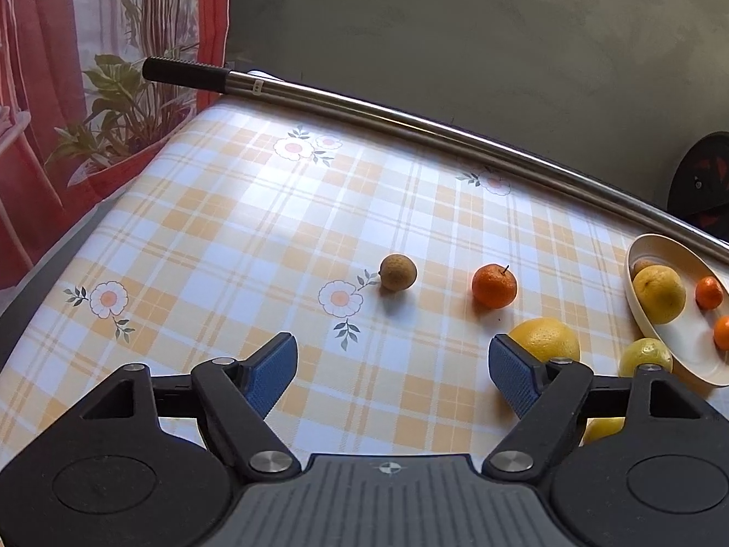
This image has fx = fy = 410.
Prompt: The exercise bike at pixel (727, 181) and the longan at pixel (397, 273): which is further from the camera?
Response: I think the exercise bike.

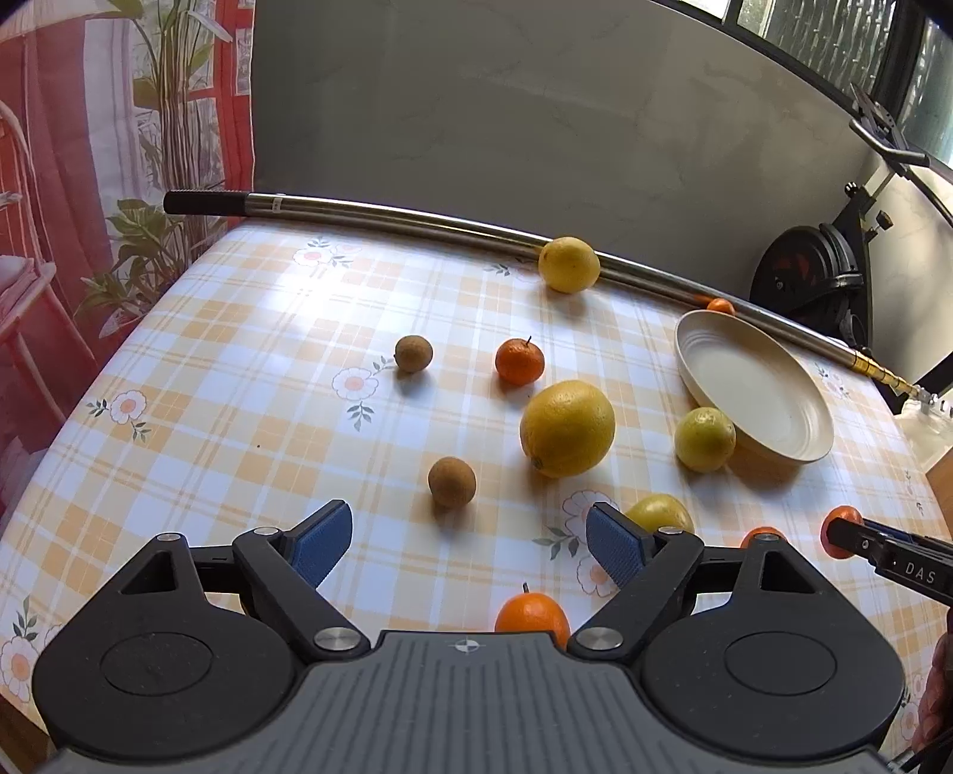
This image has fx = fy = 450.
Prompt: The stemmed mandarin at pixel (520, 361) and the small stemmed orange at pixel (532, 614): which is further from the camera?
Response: I think the stemmed mandarin.

